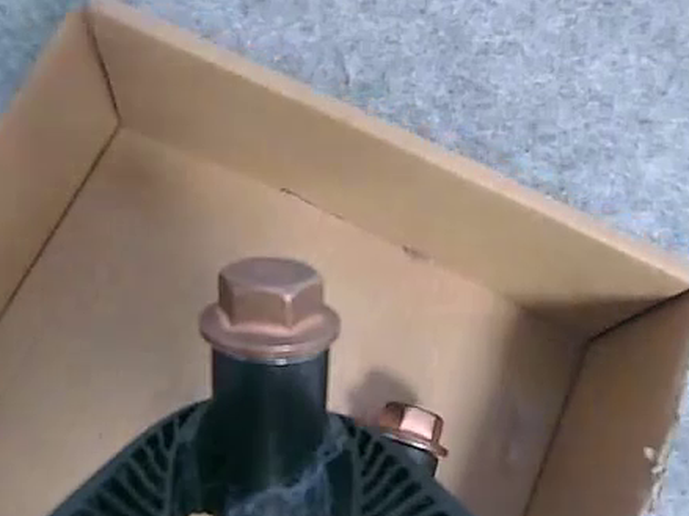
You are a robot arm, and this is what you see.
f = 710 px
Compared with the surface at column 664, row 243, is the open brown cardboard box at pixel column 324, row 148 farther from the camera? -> no
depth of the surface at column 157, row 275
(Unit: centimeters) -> 19.8 cm
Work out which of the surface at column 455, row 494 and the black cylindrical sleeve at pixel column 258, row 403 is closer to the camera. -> the black cylindrical sleeve at pixel column 258, row 403
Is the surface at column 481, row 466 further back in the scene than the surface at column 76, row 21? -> yes
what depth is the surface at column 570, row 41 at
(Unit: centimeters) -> 24.2 cm
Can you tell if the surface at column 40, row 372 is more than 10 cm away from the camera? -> yes
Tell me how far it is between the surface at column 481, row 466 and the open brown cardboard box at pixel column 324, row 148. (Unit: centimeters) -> 9.5 cm
